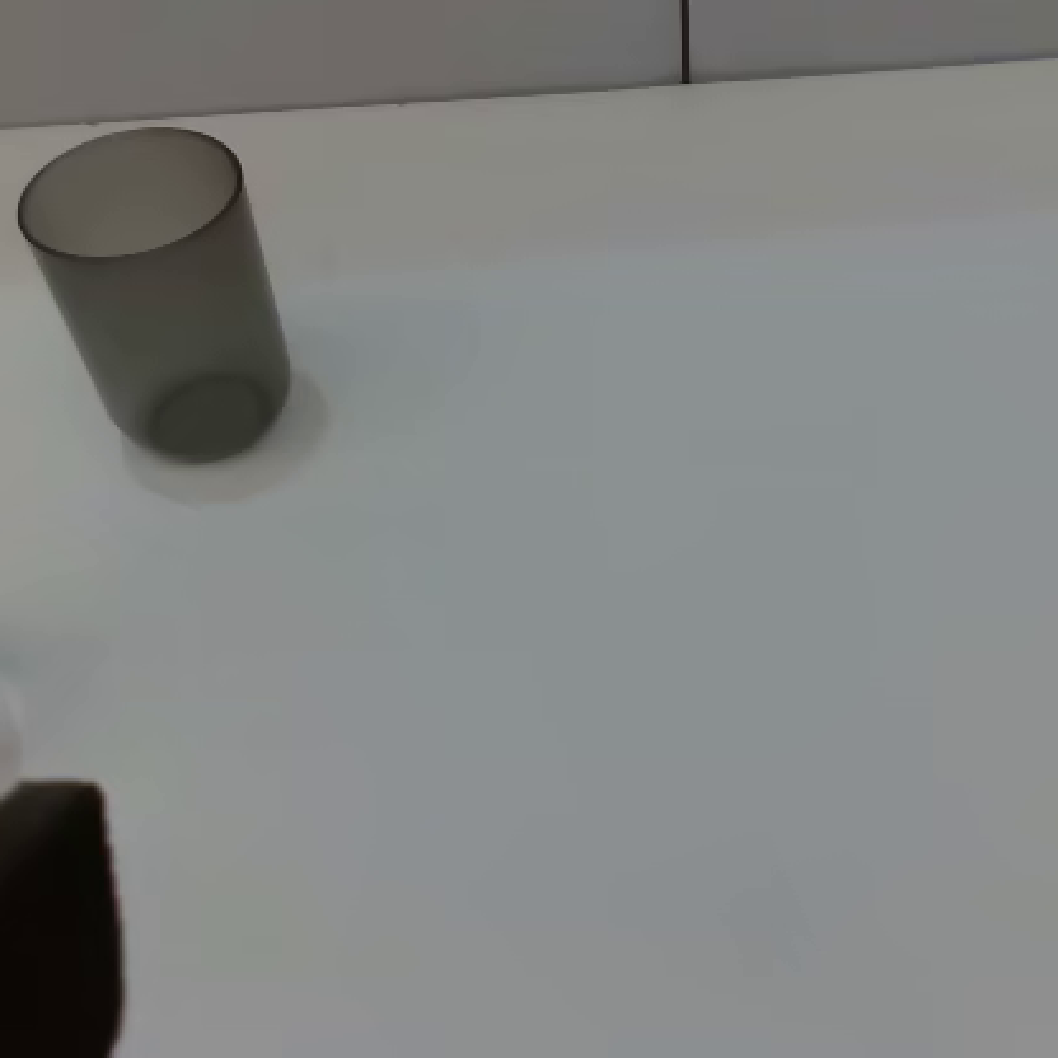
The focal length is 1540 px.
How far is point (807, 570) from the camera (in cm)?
47.3
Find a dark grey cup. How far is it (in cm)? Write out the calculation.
Position in the image: (136, 219)
Edges: (102, 138), (249, 445)
Apparent size = sqrt((249 - 102)^2 + (445 - 138)^2) = 340 px
Real size: about 10.7 cm
Distance = focal length * real size / apparent size = 1540 * 10.7 / 340 = 48.5 cm
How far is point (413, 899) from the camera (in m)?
0.402
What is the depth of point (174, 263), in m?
0.453
